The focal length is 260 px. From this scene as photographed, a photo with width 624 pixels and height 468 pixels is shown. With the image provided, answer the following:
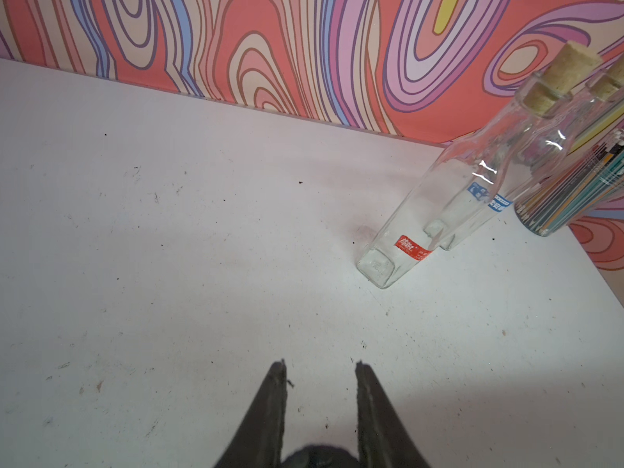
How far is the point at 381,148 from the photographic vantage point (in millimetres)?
524

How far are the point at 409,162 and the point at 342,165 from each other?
15.6 centimetres

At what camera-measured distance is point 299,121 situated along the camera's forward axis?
1.644 feet

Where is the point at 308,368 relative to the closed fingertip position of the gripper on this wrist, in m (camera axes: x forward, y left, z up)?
(0.186, 0.006, -0.085)

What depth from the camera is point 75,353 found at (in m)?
0.24

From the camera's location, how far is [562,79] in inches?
6.16

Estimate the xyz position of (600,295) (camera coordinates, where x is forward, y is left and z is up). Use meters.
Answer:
(0.469, -0.530, -0.106)

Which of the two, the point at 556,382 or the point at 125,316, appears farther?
the point at 556,382

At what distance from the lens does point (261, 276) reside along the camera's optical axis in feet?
1.06

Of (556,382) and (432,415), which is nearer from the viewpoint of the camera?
(432,415)

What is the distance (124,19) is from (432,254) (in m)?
0.57

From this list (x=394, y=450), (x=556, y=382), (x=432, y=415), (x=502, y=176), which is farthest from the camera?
(x=556, y=382)

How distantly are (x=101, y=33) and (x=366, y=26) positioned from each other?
41.0 centimetres

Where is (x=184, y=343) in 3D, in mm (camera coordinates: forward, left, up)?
(265, 126, -102)

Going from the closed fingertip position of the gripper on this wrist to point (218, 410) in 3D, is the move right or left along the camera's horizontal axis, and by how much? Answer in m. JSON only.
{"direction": "left", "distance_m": 0.088}

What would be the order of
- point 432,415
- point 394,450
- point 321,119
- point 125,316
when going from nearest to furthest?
point 394,450 → point 125,316 → point 432,415 → point 321,119

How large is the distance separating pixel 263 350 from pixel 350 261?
15.8 cm

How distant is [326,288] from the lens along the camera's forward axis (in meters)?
0.34

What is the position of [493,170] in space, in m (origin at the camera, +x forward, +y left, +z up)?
(0.204, -0.145, 0.048)

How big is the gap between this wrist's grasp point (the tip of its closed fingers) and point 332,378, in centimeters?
21.2

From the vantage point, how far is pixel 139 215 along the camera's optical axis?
1.057 ft

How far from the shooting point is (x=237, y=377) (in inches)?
10.33

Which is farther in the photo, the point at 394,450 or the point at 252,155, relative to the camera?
the point at 252,155

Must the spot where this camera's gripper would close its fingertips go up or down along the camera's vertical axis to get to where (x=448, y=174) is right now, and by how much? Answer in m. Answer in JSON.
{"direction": "up", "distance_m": 0.097}

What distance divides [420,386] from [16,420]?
0.37 meters

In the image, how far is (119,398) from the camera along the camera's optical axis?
0.760 feet

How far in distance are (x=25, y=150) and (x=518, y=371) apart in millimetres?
681
